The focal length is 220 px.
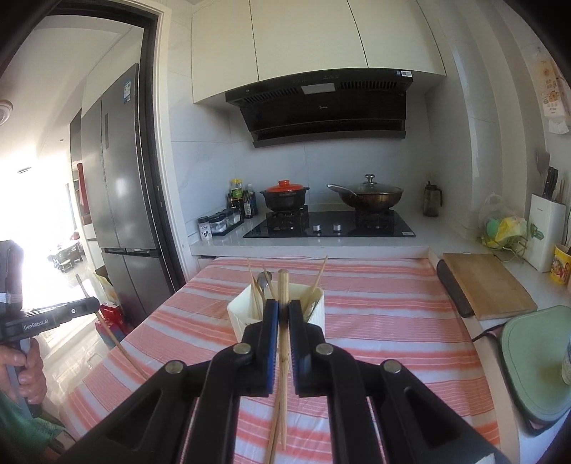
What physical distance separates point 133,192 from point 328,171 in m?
1.099

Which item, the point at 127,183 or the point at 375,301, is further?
the point at 127,183

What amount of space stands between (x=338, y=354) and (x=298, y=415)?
12.28 inches

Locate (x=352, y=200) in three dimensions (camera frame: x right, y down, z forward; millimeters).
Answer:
(305, -200, 902)

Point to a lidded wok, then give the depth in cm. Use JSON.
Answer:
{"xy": [369, 194], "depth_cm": 83.4}

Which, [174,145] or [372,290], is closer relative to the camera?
[372,290]

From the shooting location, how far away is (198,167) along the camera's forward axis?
40.30 inches

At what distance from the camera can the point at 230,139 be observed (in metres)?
1.308

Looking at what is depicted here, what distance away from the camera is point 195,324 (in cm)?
52.5

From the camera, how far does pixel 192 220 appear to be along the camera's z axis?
100.2 cm

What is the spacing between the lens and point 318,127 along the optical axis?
105.6cm

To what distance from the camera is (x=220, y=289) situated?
0.685 metres

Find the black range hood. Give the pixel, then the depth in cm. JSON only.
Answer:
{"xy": [321, 106], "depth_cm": 94.3}

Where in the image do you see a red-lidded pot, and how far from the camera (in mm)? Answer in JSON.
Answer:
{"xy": [284, 195], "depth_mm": 1013}

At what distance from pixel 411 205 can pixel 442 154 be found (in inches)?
15.09

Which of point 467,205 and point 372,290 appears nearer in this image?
point 372,290

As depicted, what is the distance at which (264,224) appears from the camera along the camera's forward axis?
114.8 cm

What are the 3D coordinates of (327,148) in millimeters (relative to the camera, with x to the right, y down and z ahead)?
(270, -576, 1179)

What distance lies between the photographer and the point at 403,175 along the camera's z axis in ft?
3.578

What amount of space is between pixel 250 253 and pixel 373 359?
63.9cm
